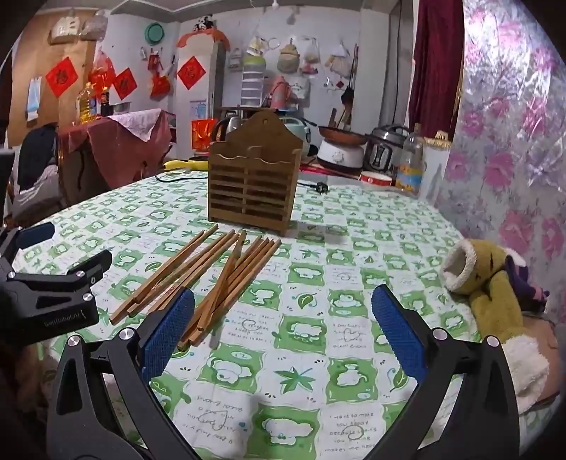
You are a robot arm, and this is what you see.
| depth at point [117, 121] | 1.13 m. |
| point [158, 168] range from camera | 1.98 m. |
| point [438, 274] distance from viewpoint | 0.27 m. |
| point [121, 181]-point [357, 110] closer to camera | Point [121, 181]. |
